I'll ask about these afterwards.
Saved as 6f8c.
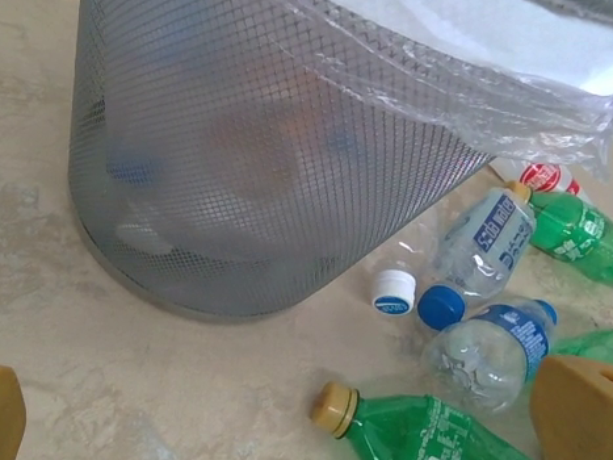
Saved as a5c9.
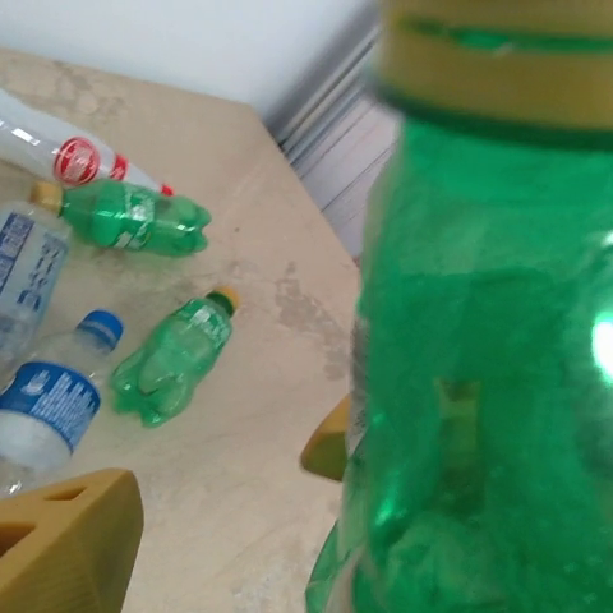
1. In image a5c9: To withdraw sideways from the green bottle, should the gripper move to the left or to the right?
right
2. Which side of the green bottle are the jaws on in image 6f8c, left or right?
left
